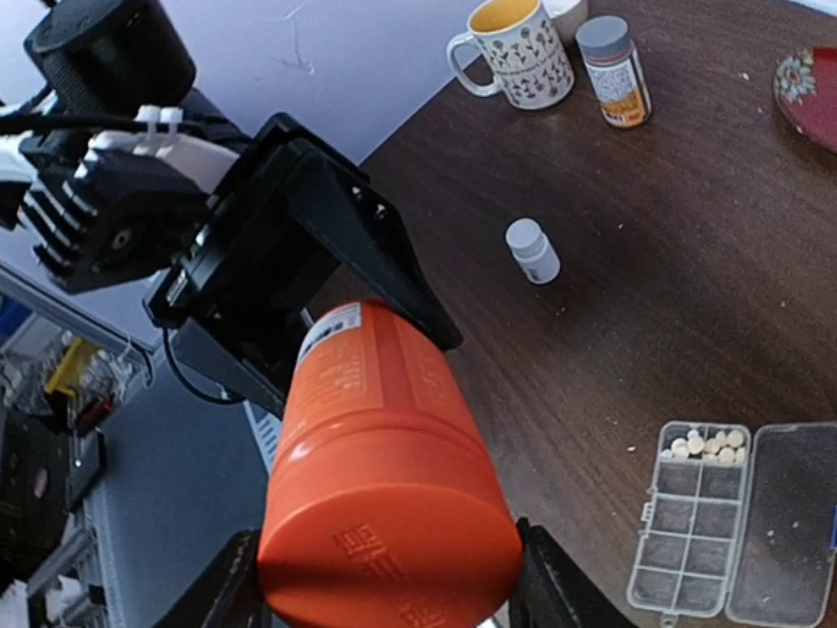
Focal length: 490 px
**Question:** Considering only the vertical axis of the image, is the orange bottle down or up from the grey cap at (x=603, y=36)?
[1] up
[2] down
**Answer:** 2

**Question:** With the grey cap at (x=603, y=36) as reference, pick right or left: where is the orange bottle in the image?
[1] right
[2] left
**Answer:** 2

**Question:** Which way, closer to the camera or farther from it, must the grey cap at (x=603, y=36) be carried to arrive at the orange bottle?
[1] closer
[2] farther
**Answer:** 1

